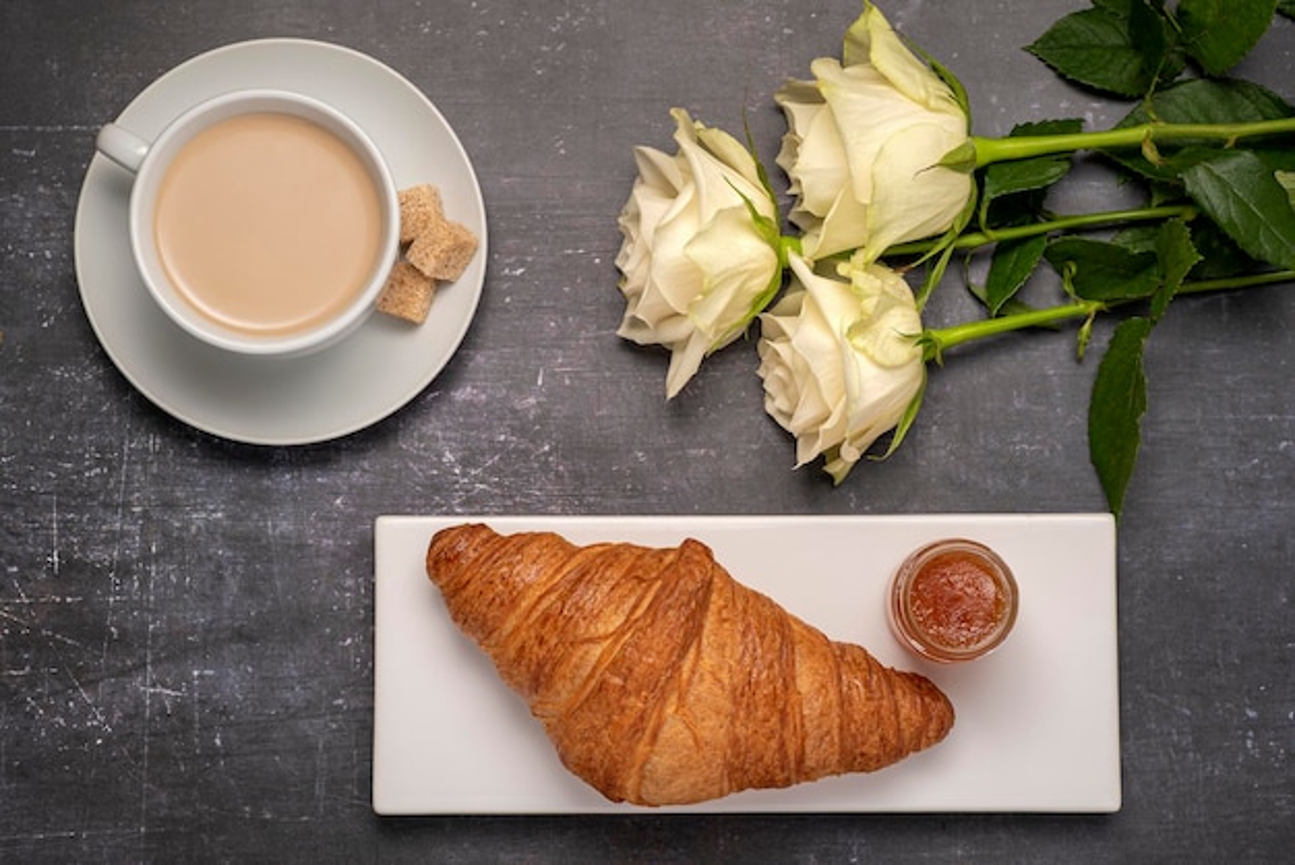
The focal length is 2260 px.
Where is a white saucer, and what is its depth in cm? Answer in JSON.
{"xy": [321, 375], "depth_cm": 79.9}
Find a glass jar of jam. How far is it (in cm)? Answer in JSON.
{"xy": [952, 601], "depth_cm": 78.6}
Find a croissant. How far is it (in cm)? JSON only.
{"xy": [675, 667], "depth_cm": 75.9}
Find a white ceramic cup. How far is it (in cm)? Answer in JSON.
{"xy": [149, 187], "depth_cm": 75.4}
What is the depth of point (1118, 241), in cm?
82.0
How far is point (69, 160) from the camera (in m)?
0.82
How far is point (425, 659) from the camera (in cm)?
80.8
